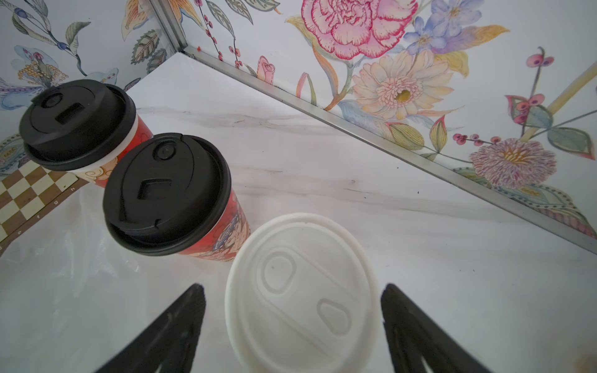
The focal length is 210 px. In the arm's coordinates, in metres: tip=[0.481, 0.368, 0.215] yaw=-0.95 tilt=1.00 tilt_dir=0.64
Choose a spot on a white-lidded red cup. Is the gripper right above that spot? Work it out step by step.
White-lidded red cup: pixel (304, 290)
Where the gripper would land: (293, 299)
Offset right in the picture: about 0.006 m
Offset up in the picture: about 0.005 m
Picture right, in the arm's axes = (cos(yaw), sin(yaw)) = (cos(-0.95), sin(-0.95)) = (0.582, -0.813)
Picture up, in the arm's axes = (-sin(yaw), cos(yaw)) = (0.813, 0.582)
Move = offset right * picture right + offset up * picture up = 0.006 * (0.582, -0.813) + 0.005 * (0.813, 0.582) = (0.008, -0.002) m
Goal = tip + move = (0.481, 0.368) + (0.008, -0.002) = (0.489, 0.366) m
Distance to move = sqrt(0.008^2 + (-0.002)^2) = 0.008 m
Lined up (within 0.02 m)? 0.008 < 0.02, so yes
